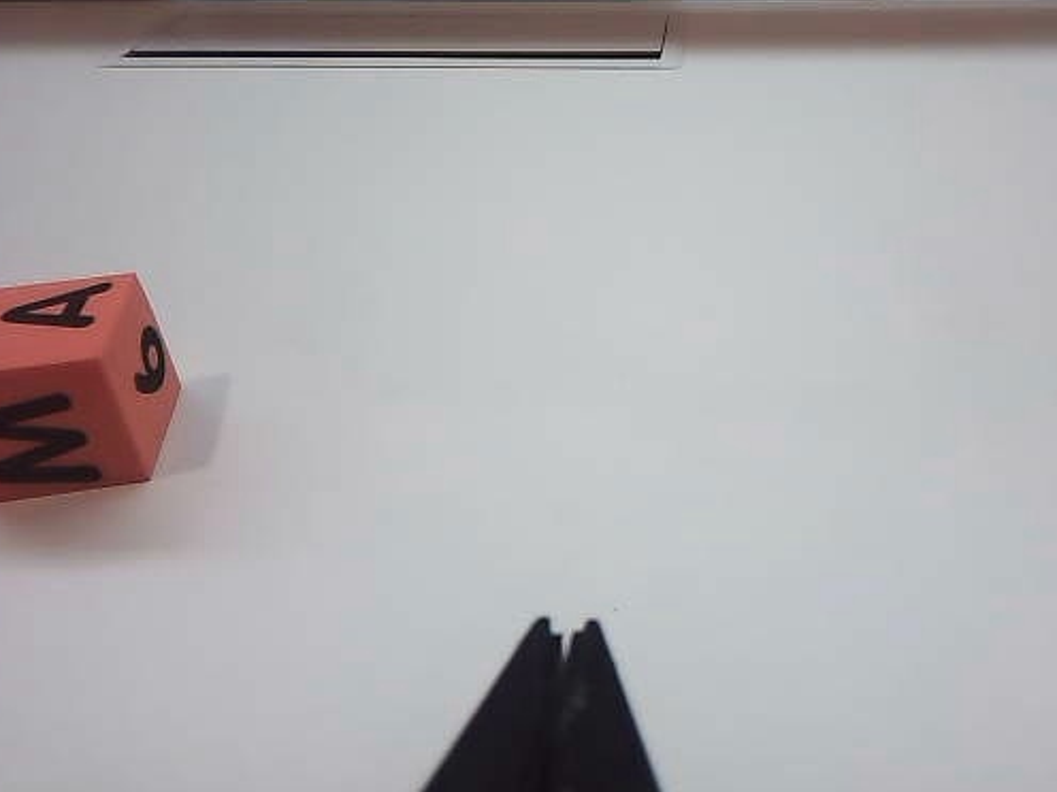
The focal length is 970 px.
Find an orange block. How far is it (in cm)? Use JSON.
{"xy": [73, 386], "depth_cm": 28.9}
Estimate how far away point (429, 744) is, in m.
0.23
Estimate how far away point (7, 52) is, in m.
0.68
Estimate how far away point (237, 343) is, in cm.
37.4
